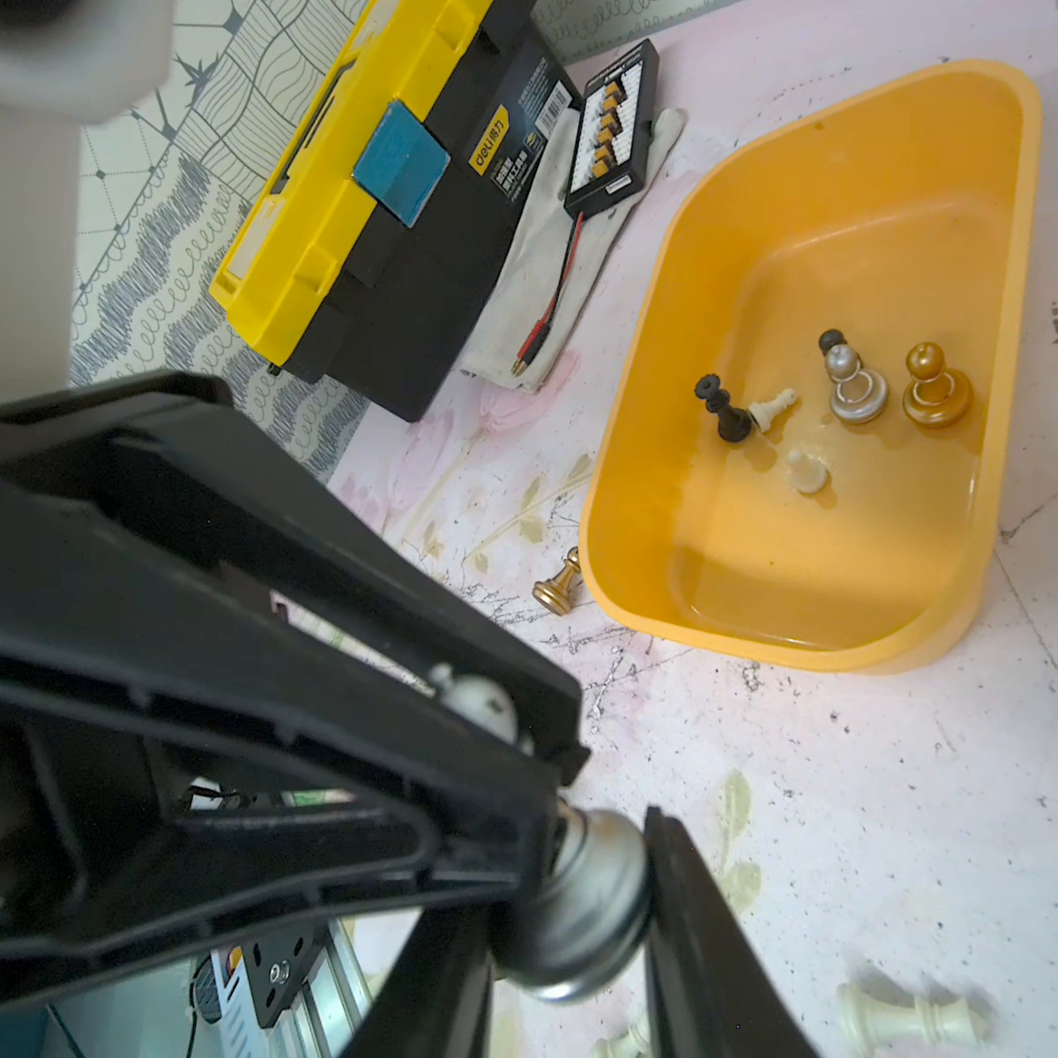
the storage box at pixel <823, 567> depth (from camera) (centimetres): 27
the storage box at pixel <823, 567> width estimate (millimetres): 168
